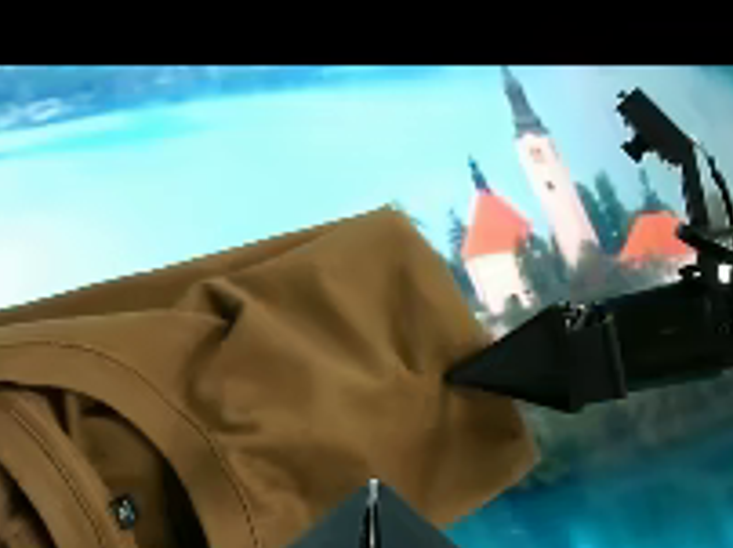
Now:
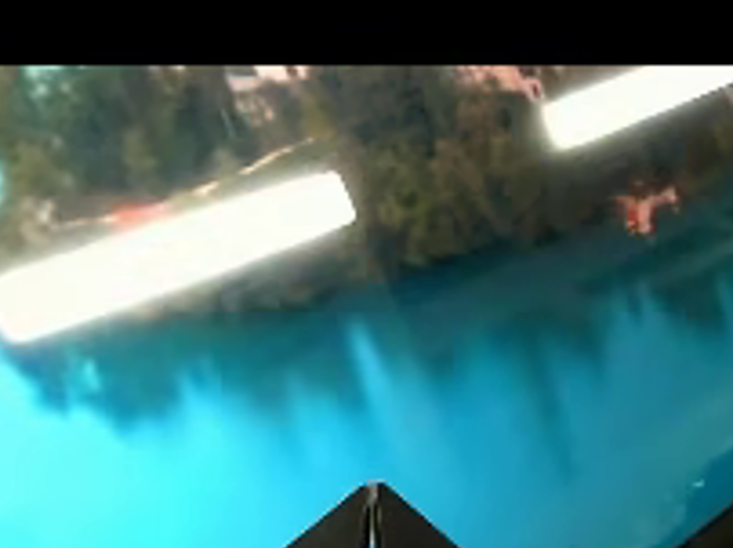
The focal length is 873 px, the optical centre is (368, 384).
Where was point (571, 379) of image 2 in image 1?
[691, 531]
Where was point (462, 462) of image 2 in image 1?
out of view
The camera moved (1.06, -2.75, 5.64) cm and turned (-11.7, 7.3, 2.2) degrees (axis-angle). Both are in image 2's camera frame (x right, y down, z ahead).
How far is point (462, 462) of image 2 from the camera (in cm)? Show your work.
Match in image 1: out of view, so can't triangulate
Depth ≈ 51.4 cm
